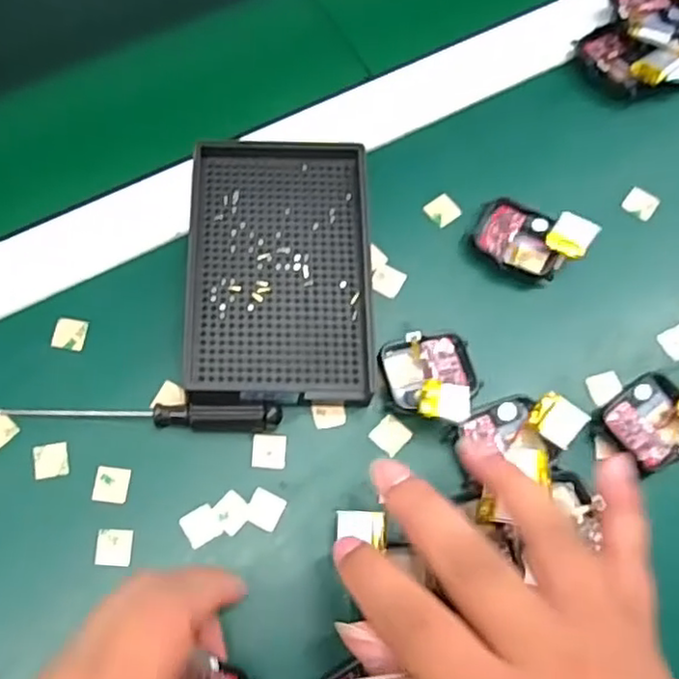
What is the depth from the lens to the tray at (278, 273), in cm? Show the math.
Edges: (278, 144), (278, 406)
True size across the line of sight ≈ 13.3 cm
Size in the image = 406 − 144 = 262 px
Focal length ≈ 670 px
Distance from the camera = focal length × true size / size in the image = 670 × 13.3 / 262 = 34.0 cm
